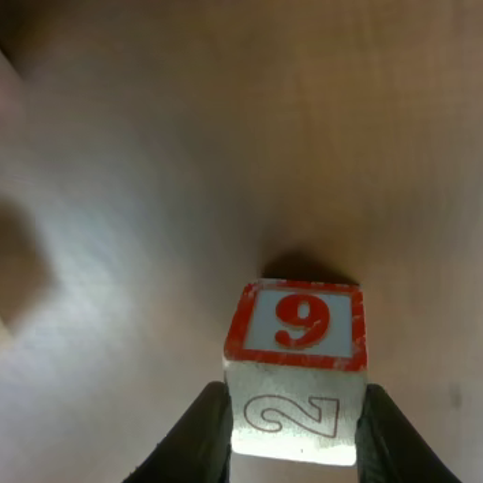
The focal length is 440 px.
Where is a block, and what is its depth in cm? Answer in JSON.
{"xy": [295, 349], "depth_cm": 9.0}
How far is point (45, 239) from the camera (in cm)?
12.1
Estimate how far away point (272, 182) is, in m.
0.101
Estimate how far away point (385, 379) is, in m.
0.125
